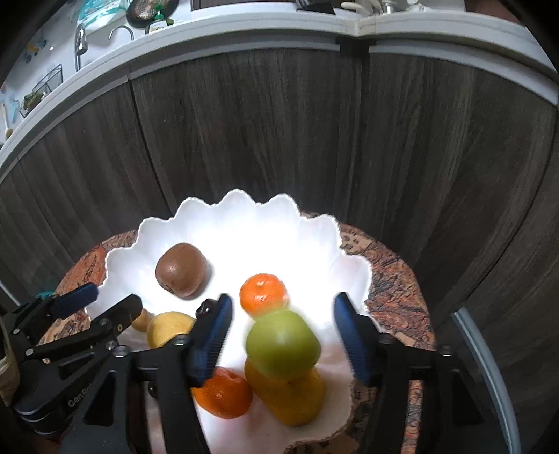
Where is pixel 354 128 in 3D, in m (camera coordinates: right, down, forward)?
(0.159, -0.249, 0.413)

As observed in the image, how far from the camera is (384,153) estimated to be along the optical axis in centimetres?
35.2

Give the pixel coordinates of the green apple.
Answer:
(282, 343)

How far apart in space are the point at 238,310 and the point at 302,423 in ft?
0.432

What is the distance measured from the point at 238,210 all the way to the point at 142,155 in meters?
0.271

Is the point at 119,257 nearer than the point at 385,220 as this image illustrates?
Yes

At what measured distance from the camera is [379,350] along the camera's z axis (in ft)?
0.229

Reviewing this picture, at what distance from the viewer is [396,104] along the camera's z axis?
269mm

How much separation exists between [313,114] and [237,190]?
25.6 centimetres

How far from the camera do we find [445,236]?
0.830 ft

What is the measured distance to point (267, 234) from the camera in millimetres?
249

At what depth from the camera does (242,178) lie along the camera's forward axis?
439mm

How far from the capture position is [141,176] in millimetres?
363

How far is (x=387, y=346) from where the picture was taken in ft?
0.228

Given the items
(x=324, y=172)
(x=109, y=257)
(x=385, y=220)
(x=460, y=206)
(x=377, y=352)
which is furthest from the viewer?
(x=324, y=172)

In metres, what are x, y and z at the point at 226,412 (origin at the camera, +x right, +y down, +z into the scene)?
(-0.041, 0.125, 0.115)

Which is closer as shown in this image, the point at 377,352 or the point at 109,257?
the point at 377,352

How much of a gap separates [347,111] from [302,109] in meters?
0.102

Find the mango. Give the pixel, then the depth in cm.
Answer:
(289, 394), 11.8 cm
